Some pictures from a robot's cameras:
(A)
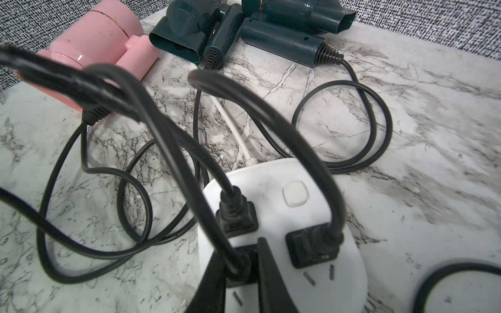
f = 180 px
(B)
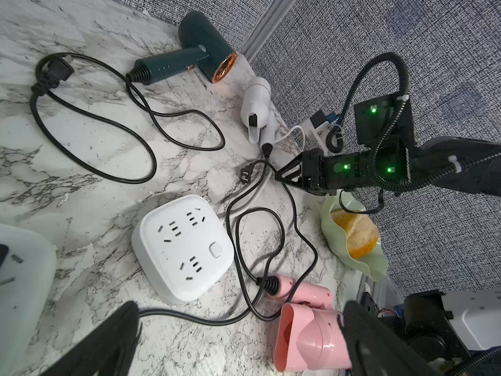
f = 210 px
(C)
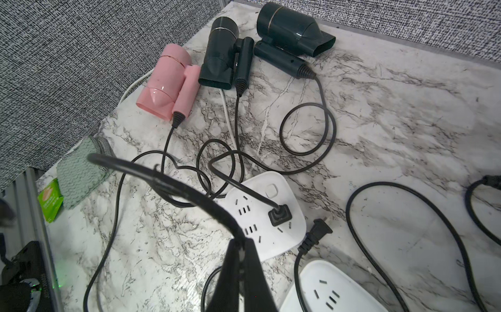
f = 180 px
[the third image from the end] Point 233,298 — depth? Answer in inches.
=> 3.4
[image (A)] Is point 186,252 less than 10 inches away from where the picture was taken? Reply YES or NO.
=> YES
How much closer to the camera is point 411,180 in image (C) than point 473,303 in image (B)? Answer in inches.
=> 3.1
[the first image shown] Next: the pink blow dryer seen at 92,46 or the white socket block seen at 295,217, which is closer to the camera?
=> white socket block
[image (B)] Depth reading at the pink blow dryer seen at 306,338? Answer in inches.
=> 9.9
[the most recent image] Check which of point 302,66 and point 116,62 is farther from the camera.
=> point 116,62
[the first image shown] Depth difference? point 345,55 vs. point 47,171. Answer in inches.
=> 1.6
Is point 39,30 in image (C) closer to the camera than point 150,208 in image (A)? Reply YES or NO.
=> NO
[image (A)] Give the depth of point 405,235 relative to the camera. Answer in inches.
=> 4.9
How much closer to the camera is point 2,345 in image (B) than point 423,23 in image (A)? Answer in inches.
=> 5.2
